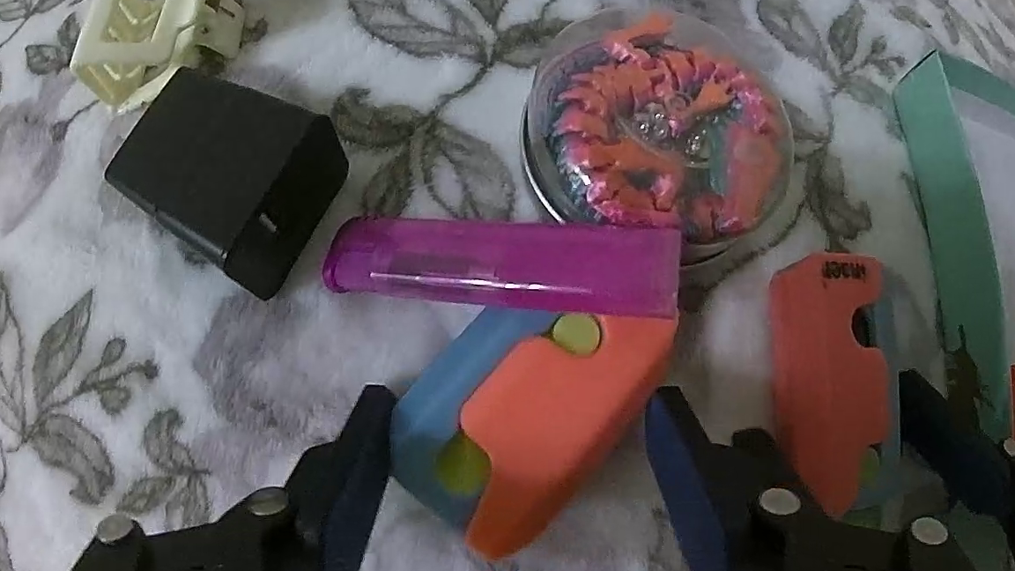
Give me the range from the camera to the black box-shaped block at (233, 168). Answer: 10.6cm
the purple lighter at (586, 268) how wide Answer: 1.8cm
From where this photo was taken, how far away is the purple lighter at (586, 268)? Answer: 10.9cm
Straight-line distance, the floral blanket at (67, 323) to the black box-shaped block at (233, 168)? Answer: 7.8cm
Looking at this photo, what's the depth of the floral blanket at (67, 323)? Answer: 11.5cm
